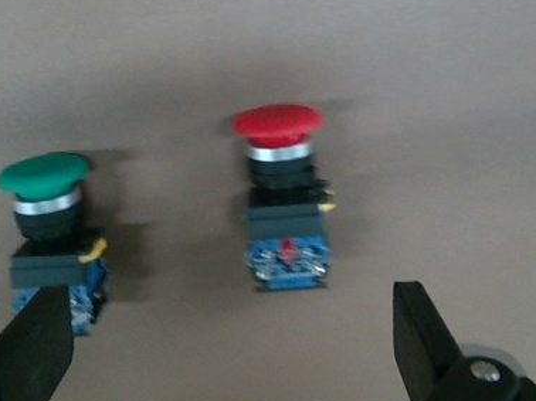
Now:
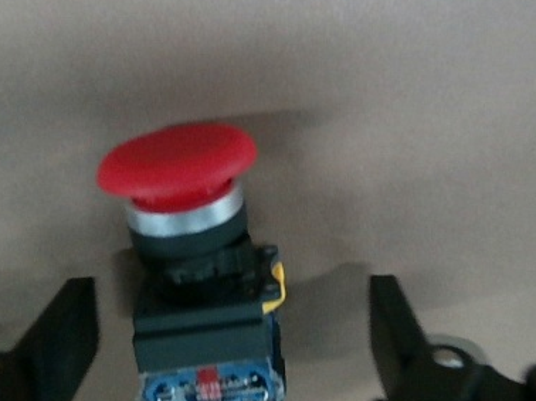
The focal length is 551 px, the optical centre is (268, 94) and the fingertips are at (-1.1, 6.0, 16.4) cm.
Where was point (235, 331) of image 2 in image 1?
[303, 220]
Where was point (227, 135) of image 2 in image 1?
[303, 109]
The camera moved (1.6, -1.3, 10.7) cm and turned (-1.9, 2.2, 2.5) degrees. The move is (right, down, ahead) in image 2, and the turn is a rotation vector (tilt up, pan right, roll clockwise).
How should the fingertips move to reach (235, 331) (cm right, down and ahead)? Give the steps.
Match in image 1: (303, 220)
Lens distortion: small
Without the rotation = (303, 220) rotated by (1.9, -2.2, -2.5) degrees = (287, 200)
Shift in y = 200 - 331 = -131 px
Pixels from centre = 200 - 94 = 106 px
Depth = (focal length * move down - pixels from centre * move ahead) / shift = (551 * (-1.3) - 106 * 10.7) / (-131) = (-716.3 - 1134.2) / (-131) = -1850.5 / (-131) = 14.1 cm
Right of the camera = (x - centre x) * depth / focal length = (235 - 268) * 14.1 / 551 = -0.8 cm
Down from the camera = (y - centre y) * depth / focal length = (331 - 94) * 14.1 / 551 = 6.1 cm
From the fingertips = (right, down, depth) - fingertips = (-0.8, 6.1, 14.1) - (-1.1, 6.0, 16.4) = (0.3, 0.1, -2.3) cm
Would closing now pinch that exact spot? yes
